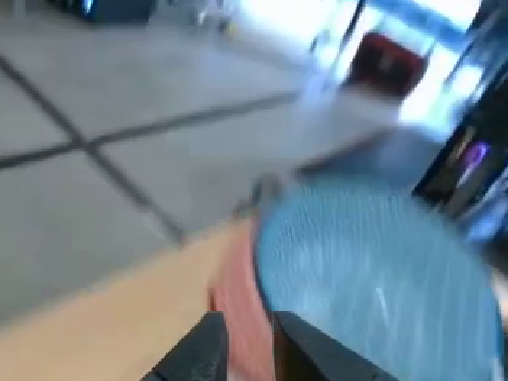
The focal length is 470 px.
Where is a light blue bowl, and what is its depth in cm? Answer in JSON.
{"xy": [368, 267], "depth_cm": 24.0}
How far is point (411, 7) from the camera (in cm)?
314.9
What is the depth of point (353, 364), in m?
0.077
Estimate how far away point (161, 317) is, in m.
0.298
